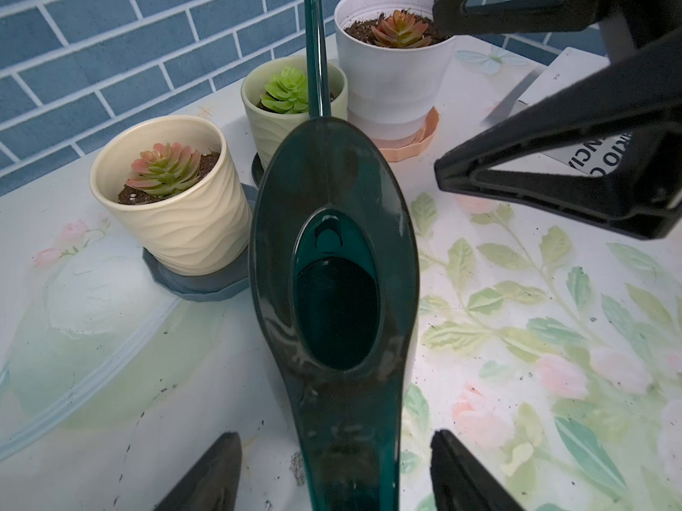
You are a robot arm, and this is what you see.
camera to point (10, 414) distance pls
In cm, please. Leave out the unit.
21.9

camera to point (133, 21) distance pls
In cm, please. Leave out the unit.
36.8

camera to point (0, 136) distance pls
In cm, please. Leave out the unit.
32.5

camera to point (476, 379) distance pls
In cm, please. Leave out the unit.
23.6

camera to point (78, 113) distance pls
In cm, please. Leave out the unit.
36.9

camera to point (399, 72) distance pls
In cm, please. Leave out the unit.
26.4

